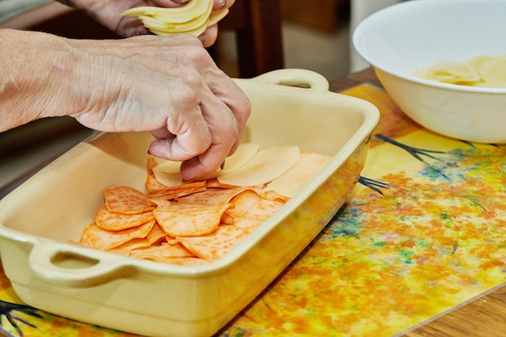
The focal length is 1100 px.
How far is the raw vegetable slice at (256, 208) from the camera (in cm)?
105.9
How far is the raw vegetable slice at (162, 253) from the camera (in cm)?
100.6
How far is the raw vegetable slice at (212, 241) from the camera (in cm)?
100.6
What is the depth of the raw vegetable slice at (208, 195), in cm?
111.0
